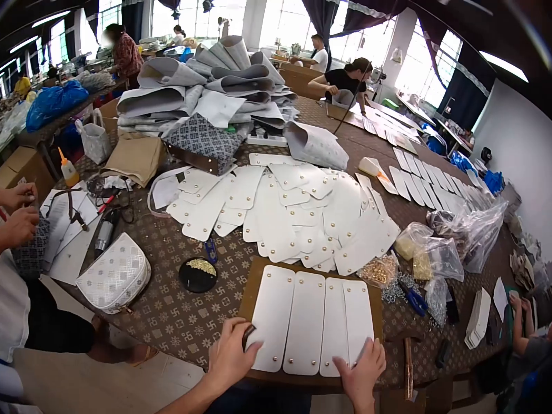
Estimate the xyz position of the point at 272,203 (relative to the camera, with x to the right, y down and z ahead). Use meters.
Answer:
(-0.010, -0.010, 0.602)

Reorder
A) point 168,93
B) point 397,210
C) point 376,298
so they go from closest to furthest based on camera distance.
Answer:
point 376,298, point 168,93, point 397,210

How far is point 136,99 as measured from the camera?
702 millimetres

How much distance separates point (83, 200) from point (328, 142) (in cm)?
100.7

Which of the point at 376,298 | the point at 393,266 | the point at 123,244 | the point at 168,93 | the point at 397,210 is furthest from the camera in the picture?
the point at 397,210

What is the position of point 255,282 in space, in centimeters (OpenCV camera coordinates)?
(-5.0, 18.8, 50.5)

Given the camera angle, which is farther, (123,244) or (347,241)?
(347,241)

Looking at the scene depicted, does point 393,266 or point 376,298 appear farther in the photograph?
point 393,266

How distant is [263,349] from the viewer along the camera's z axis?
390 mm

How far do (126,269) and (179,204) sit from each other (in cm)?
28.5

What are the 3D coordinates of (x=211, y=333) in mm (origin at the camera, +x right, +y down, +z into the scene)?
(-143, 288, 403)

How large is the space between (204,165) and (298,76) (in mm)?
1812

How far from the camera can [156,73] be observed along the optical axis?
86.3 centimetres

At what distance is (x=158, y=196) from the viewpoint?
62.8 centimetres

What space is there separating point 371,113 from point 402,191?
5.672 feet

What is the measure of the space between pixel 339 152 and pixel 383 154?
487 millimetres

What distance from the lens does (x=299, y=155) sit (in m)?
0.86

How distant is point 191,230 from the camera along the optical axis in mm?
569

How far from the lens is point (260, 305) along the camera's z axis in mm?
468

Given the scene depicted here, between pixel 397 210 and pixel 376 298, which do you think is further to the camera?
pixel 397 210

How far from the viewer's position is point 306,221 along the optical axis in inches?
22.46

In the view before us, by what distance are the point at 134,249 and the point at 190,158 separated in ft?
1.41

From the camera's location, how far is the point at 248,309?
456 mm
